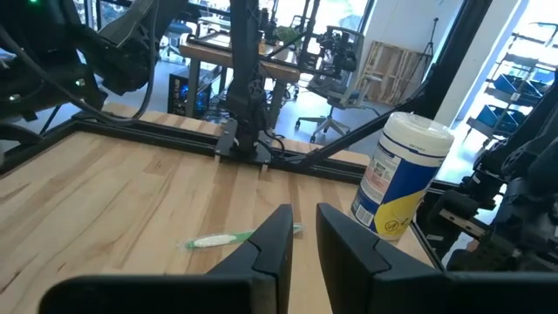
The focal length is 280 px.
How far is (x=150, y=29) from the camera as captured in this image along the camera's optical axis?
355 mm

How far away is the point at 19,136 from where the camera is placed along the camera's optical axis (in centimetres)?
48.4

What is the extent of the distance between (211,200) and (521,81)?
459.4 cm

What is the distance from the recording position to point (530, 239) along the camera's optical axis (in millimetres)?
384

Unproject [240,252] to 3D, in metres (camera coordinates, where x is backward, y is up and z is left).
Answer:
(-0.067, -0.022, 0.010)

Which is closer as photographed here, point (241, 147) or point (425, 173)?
point (425, 173)

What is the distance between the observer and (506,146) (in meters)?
0.643

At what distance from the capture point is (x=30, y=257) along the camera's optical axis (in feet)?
1.093

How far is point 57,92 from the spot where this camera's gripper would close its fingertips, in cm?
32.3

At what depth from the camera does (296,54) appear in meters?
2.001

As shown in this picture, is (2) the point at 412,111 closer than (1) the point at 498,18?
Yes

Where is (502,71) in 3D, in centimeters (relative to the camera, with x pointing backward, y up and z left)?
(-382.1, 121.3, -303.5)

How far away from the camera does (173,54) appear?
169.05 inches

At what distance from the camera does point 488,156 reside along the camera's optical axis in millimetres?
679

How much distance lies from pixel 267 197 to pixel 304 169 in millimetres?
145

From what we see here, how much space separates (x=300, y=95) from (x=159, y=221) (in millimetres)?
3734

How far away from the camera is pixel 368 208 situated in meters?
0.499

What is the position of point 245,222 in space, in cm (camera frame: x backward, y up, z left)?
(-47.1, -10.5, 5.9)

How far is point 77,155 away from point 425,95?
69.2 centimetres

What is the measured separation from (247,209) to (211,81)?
2.225m

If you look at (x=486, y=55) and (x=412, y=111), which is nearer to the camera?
(x=412, y=111)

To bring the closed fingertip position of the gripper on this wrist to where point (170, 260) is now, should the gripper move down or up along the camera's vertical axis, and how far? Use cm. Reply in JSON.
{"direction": "down", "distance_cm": 11.5}

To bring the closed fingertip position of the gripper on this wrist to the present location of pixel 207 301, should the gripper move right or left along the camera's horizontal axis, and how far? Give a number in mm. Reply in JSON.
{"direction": "left", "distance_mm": 19}

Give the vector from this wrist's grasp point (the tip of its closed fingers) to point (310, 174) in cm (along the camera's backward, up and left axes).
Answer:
(-55.1, -1.4, -6.0)

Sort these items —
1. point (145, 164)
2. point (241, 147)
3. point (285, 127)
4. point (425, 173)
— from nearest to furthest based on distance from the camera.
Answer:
point (425, 173) → point (145, 164) → point (241, 147) → point (285, 127)

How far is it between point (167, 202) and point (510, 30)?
195.45 inches

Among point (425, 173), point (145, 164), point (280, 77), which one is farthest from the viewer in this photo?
point (280, 77)
